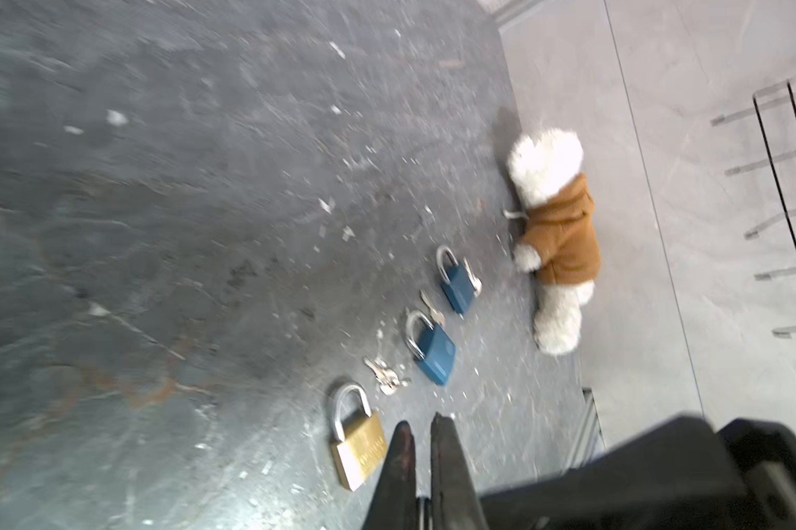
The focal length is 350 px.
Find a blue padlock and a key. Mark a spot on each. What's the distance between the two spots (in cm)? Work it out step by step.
Blue padlock: at (432, 349), depth ≈ 28.2 cm
Key: at (435, 314), depth ≈ 31.7 cm
Offset across the image ≈ 2.0 cm
Depth offset = 31.7 - 28.2 = 3.5 cm
Straight-line distance = sqrt(offset across the image^2 + depth offset^2) = sqrt(2.0^2 + 3.5^2) = 4.0 cm
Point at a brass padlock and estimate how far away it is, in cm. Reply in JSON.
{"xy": [359, 448], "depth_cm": 21.1}
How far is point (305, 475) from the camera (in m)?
0.19
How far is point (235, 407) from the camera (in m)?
0.17
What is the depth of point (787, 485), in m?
0.10
